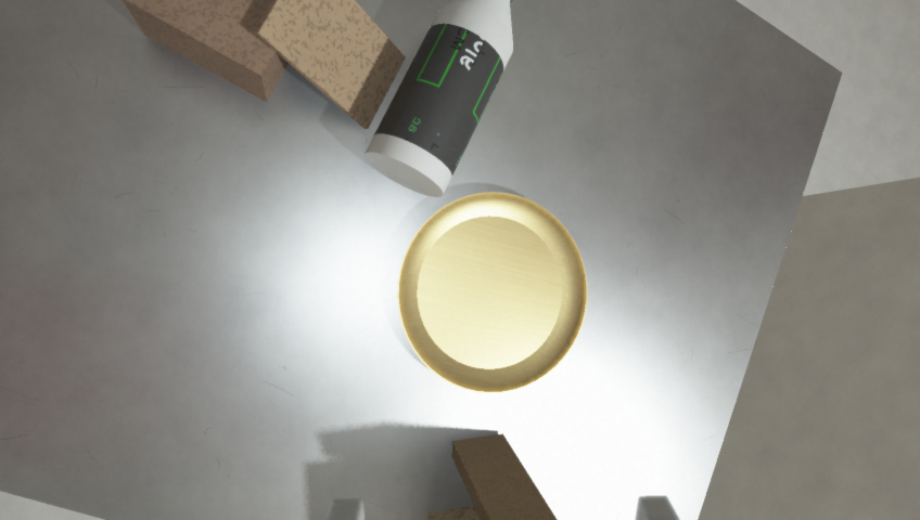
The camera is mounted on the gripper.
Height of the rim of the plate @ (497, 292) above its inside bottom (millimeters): 12
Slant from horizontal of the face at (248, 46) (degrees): 0
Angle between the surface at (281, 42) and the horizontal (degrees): 38
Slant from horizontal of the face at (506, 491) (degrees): 73
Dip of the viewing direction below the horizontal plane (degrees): 74
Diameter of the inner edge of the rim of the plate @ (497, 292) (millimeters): 160
